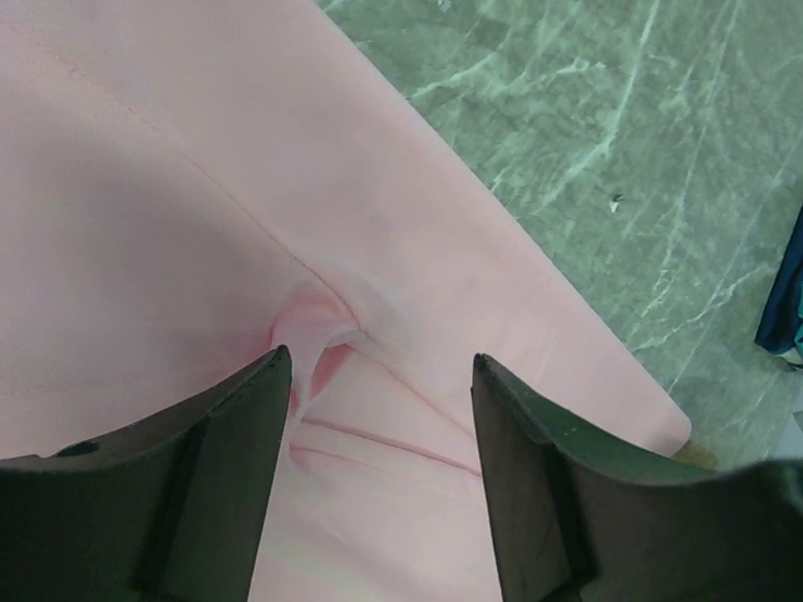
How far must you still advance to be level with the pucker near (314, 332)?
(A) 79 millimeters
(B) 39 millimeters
(B) 39 millimeters
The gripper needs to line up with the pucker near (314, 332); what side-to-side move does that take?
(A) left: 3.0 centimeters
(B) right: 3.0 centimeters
(A) left: 3.0 centimeters
